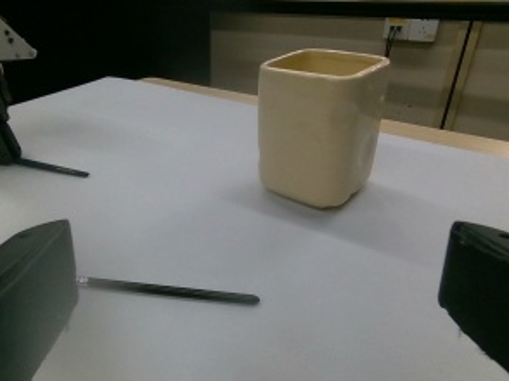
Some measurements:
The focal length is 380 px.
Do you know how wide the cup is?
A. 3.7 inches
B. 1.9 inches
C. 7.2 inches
A. 3.7 inches

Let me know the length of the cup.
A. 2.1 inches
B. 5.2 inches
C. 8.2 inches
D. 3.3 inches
B. 5.2 inches

